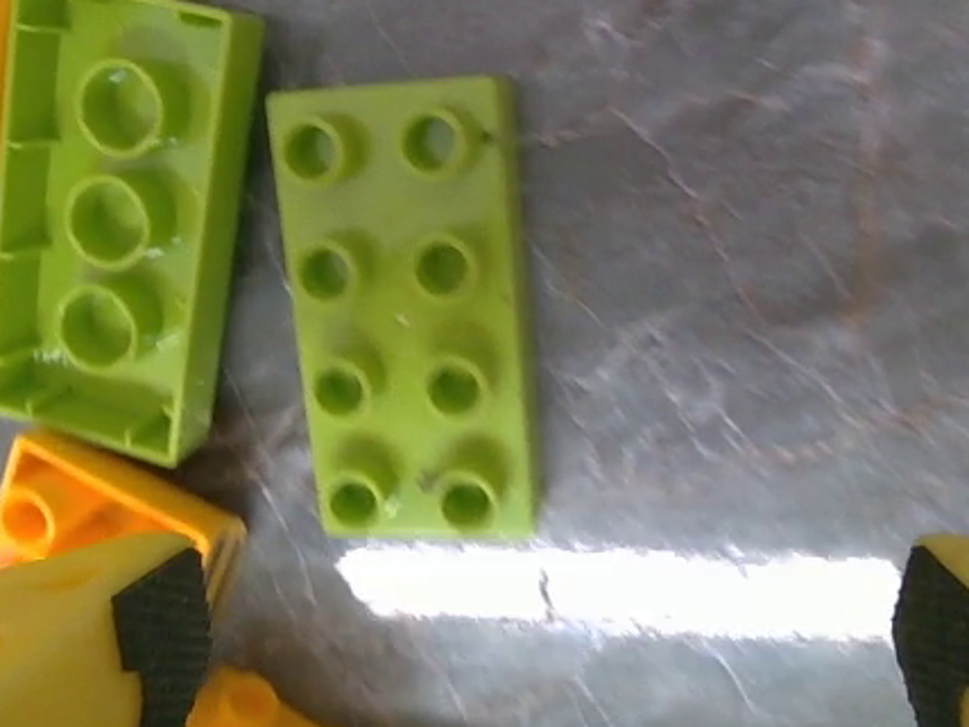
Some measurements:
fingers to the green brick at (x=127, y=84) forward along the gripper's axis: 4.9 cm.
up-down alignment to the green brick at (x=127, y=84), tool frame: Up by 3.9 cm.
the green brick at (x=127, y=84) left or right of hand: Left.
